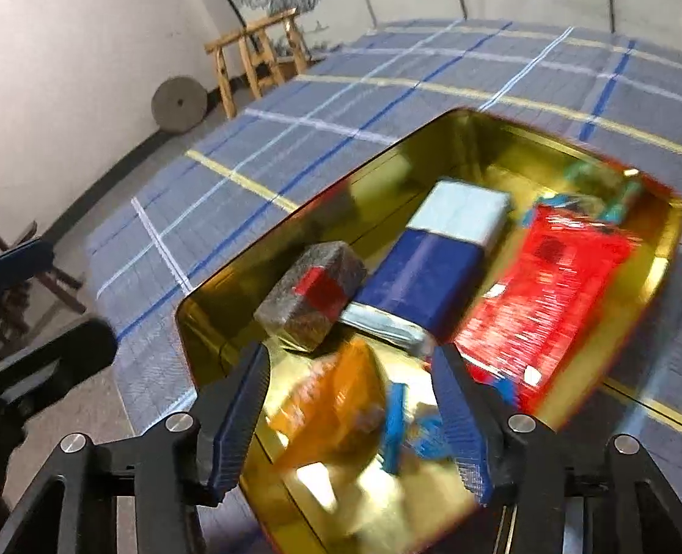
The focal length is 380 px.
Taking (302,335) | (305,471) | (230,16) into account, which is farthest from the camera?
(230,16)

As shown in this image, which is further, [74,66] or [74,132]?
[74,132]

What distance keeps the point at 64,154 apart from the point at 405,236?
122.78 inches

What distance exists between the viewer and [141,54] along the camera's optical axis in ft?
7.380

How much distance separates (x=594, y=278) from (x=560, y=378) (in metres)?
0.050

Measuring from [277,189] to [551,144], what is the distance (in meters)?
0.241

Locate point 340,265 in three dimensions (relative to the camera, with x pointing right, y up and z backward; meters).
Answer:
(0.000, 0.006, -0.208)

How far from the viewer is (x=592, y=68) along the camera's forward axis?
309mm

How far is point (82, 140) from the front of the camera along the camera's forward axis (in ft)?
7.504

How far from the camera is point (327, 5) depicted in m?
1.376

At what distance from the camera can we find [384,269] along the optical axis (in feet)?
0.709

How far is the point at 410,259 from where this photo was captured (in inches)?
8.35

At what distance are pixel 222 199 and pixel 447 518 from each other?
0.346 meters

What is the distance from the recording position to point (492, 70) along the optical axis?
366mm

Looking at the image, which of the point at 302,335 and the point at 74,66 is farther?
the point at 74,66

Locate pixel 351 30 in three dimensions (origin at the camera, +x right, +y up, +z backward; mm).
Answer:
(41, 1103, -1431)

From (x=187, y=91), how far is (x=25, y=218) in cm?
171.5

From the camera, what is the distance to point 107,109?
7.592ft

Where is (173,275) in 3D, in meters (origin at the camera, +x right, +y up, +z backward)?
(-0.152, -0.001, -0.318)

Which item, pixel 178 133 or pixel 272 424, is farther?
pixel 178 133

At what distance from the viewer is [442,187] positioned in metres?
0.241

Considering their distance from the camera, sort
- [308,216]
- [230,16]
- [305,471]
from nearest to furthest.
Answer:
[305,471], [308,216], [230,16]

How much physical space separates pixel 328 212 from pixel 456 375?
0.157 meters
